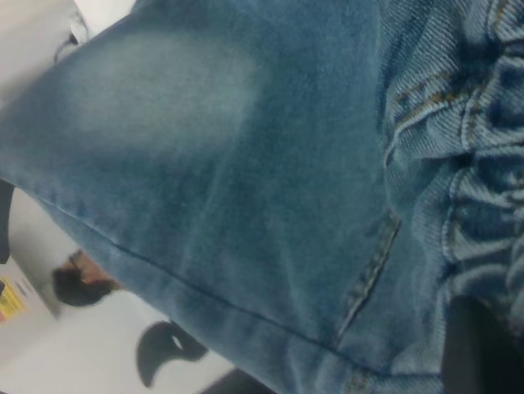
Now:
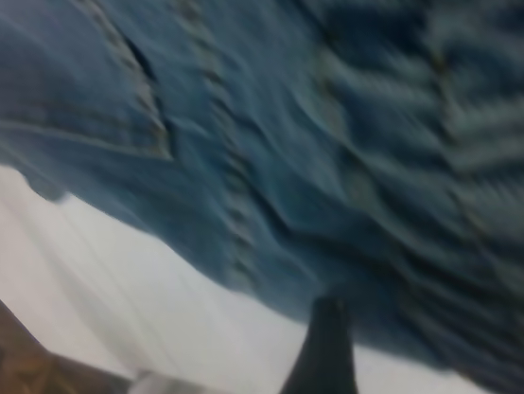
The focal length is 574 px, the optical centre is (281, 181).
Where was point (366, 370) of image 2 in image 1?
on the gripper
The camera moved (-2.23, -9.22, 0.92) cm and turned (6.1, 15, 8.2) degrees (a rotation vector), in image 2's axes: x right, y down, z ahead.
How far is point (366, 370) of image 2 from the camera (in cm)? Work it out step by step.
Same point in image 1: it moves with the camera, so can't triangulate
Estimated depth ≈ 9.4 cm
